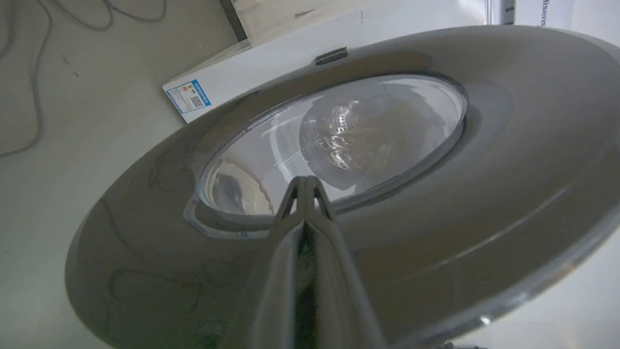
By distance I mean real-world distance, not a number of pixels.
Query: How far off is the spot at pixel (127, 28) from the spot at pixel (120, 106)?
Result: 194 millimeters.
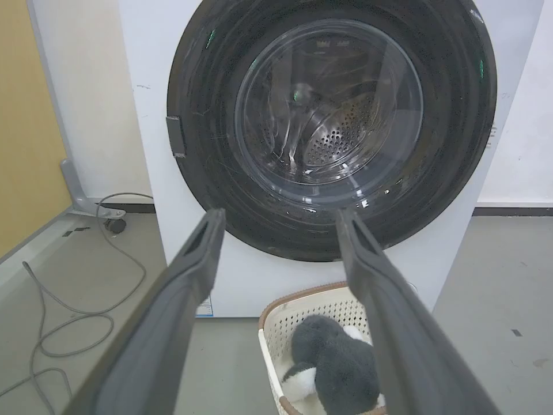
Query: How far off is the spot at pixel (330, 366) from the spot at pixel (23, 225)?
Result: 949 millimeters.
